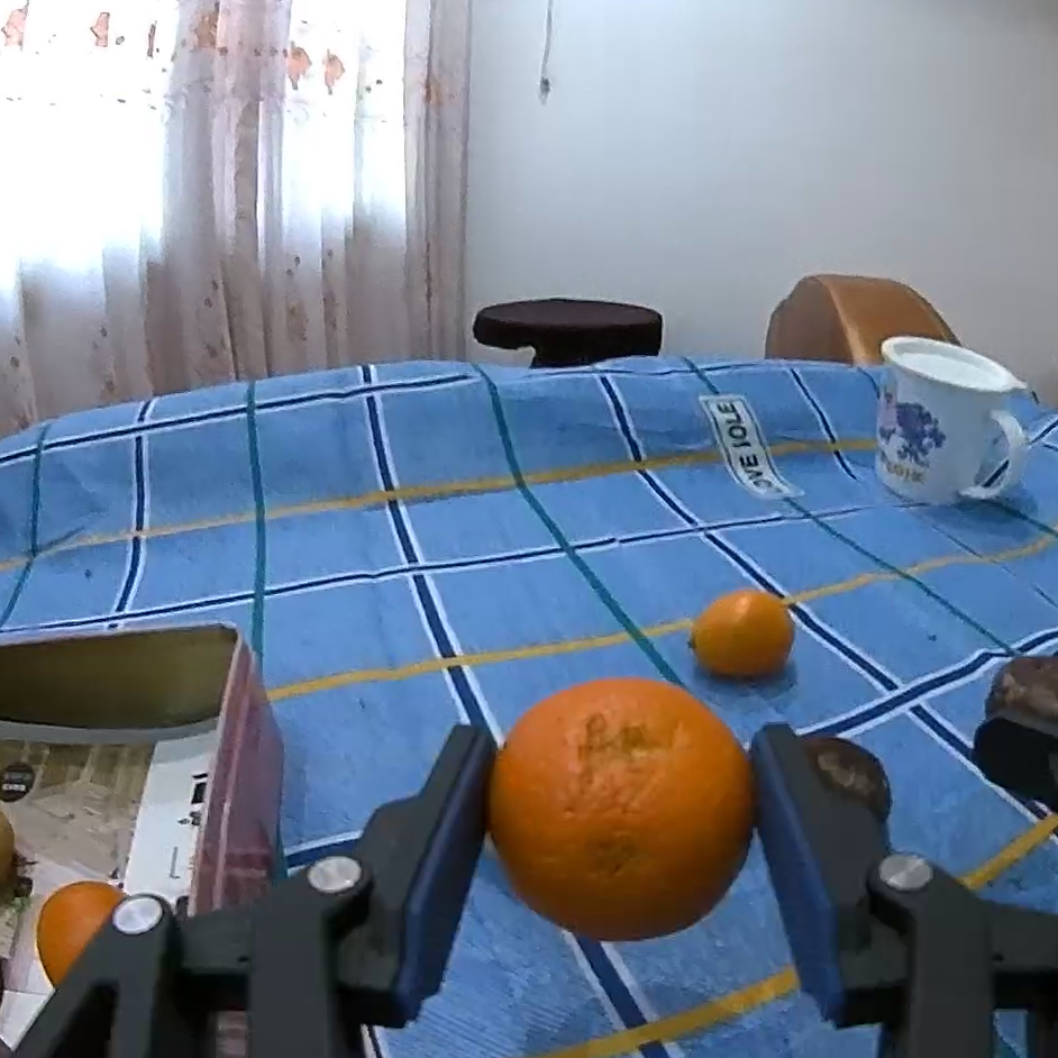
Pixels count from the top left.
**In a left-right flipped copy of this picture, which side would the small orange at (742,632) be on relative to the white mug, left or right?**
Right.

**Seen from behind a backlit sign showing this photo, does the white mug appear to the right or left of the small orange at (742,632)?**
Left.

